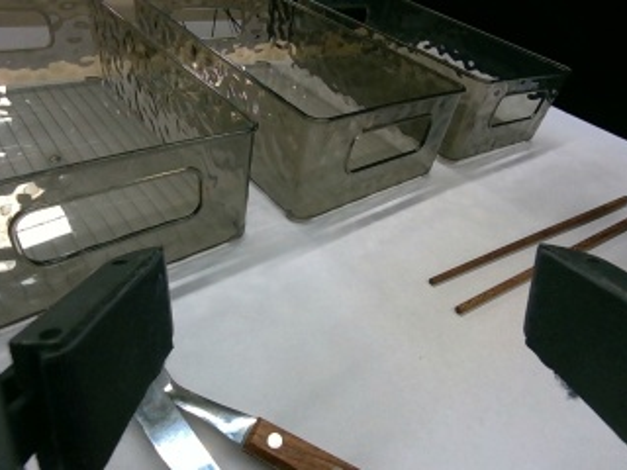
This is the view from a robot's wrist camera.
### What is the range offset of the point at [330, 249] behind the point at [147, 169]? I need it in cm. Just the number.
8

### How much distance separates the camera from the wood-handled knife seen at [234, 431]? I need it in cm. Just the number.
17

### Tell me how far into the scene the point at [91, 437] sits, measured from the camera. I need it in cm. Just the number.
6

### Which is the more distant of the point at [394, 447] and the point at [263, 98]?
point at [263, 98]

### How far into the scene is the point at [44, 449], counting from the camera? I need it in cm. Just the number.
6

### how far away is the point at [328, 57] from the camera in this shot
I need it in cm. Just the number.
44

